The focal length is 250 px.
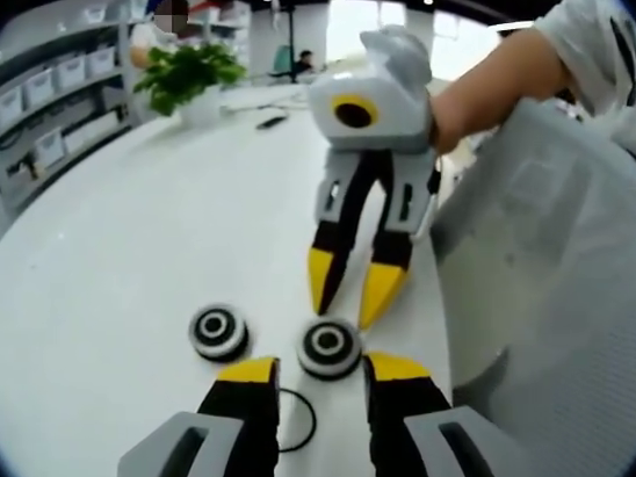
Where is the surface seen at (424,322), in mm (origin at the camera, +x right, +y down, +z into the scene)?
(83, 65, 173)

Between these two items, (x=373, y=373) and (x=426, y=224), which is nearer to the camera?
(x=373, y=373)

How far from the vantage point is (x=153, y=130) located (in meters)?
0.763

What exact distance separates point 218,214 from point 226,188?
0.065 meters

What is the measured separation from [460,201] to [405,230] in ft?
0.462

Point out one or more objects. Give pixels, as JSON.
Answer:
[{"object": "ring", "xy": [294, 417]}]

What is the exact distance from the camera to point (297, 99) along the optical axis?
940 millimetres

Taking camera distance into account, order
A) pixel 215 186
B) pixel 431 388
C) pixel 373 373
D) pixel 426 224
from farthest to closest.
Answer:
pixel 215 186 > pixel 426 224 > pixel 373 373 > pixel 431 388

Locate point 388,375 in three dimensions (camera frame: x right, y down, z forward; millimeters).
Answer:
(27, 53, 82)

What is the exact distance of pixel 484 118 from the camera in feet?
0.633

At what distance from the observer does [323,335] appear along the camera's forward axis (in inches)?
5.83

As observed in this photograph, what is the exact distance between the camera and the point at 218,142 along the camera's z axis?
517mm

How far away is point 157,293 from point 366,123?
223 millimetres

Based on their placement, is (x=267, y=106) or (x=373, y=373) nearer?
(x=373, y=373)

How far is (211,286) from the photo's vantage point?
0.658 ft

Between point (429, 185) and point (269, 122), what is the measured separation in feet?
1.788

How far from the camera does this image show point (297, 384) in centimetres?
13.9

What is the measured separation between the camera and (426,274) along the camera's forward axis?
212mm
